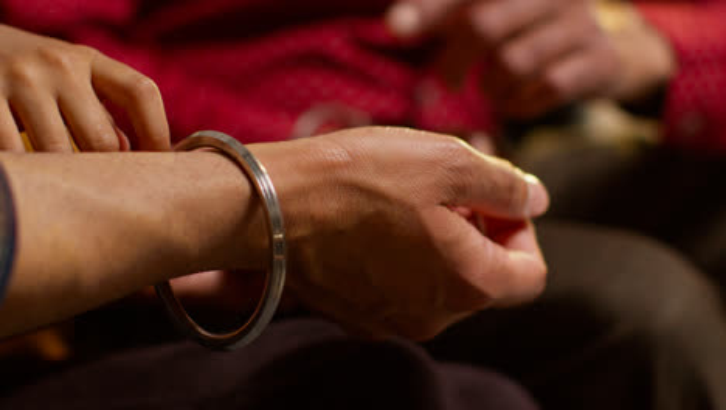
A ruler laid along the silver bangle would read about 75 millimetres.
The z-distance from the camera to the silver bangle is 347 millimetres.
